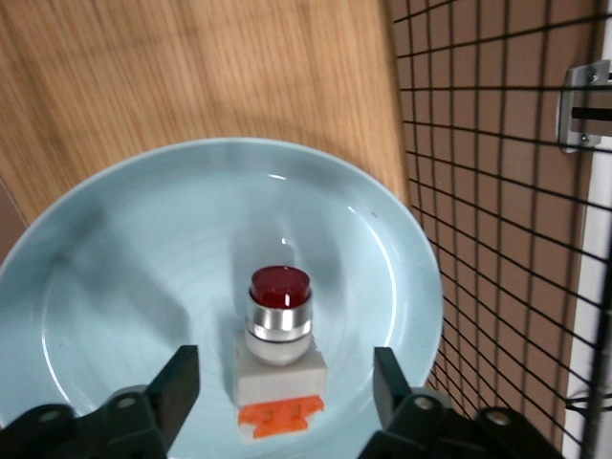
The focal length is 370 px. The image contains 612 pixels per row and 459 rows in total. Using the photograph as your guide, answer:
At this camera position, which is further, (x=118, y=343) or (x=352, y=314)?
(x=352, y=314)

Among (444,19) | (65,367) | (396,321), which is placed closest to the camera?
(65,367)

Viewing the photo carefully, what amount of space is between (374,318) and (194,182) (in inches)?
4.16

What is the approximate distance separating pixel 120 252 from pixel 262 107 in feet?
0.258

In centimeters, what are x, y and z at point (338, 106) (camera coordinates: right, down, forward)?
(1.2, -5.0, 14.7)

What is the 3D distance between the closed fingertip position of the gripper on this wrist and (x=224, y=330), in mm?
34

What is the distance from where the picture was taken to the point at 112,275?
147mm

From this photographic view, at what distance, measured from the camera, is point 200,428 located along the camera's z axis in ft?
0.605

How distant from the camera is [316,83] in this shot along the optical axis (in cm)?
14.2

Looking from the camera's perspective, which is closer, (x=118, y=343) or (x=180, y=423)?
(x=180, y=423)

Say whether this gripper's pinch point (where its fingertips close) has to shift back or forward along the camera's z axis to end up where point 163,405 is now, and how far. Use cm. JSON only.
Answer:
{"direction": "back", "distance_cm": 4.6}

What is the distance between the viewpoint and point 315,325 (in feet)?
0.585

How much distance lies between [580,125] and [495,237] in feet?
0.423

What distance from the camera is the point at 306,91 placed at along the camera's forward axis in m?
0.142

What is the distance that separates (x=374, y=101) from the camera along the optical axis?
15.0 cm

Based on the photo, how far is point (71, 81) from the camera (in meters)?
0.123

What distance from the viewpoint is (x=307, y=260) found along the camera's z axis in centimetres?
16.5

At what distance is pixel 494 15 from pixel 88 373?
1.253 ft

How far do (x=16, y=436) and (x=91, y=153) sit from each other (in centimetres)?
8.9

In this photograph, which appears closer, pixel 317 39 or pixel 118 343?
pixel 317 39

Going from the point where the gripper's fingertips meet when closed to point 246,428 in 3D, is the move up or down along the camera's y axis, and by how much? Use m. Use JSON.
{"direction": "down", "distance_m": 0.023}

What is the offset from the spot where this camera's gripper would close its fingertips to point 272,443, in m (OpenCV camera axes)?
(-0.010, 0.051, 0.034)

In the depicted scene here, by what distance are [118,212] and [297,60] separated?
0.087 meters

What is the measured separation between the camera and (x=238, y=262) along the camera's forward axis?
15.8 centimetres

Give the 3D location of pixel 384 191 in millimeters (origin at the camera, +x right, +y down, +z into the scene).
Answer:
(29, -16, 143)

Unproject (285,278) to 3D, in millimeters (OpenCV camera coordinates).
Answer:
(-10, 19, 154)

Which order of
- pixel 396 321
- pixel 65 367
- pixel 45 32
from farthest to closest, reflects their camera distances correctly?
pixel 396 321, pixel 65 367, pixel 45 32
